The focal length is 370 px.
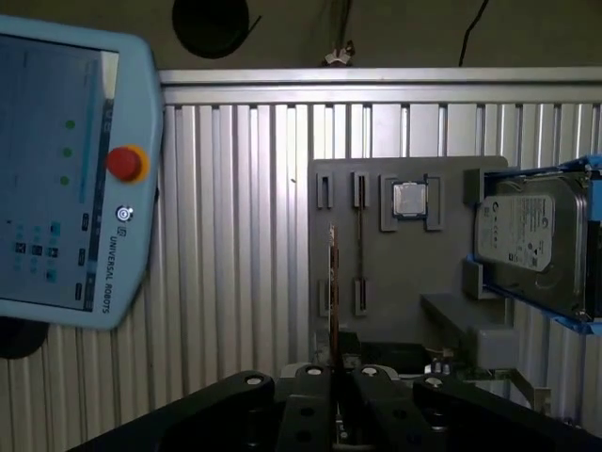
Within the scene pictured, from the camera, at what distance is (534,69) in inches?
14.97

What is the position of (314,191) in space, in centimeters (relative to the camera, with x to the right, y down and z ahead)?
(1.4, -4.0, 39.0)

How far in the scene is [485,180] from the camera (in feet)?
1.157

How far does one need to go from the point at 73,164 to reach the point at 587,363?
58.1cm

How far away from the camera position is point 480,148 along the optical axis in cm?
38.9

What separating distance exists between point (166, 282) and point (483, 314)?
34.3 cm

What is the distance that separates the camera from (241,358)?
0.408 m

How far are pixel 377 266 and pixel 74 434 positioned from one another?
1.291ft

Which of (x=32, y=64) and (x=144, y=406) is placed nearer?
(x=32, y=64)

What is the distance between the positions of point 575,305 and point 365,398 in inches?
8.98

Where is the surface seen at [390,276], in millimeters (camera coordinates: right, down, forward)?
(94, 49, 393)

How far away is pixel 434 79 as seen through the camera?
15.05 inches

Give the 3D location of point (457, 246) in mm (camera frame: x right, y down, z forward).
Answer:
(164, 17, 389)

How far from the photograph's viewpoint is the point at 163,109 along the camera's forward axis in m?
0.370

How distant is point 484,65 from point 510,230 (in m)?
1.050

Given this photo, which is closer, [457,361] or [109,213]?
[457,361]

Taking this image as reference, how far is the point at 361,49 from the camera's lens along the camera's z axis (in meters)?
1.153

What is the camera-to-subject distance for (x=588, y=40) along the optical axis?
1143 mm

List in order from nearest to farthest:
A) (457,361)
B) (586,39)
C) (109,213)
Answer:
(457,361) → (109,213) → (586,39)

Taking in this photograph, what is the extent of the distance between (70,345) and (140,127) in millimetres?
256

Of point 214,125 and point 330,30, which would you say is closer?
point 214,125

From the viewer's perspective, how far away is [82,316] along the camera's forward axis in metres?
0.375

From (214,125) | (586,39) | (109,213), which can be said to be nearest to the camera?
(109,213)
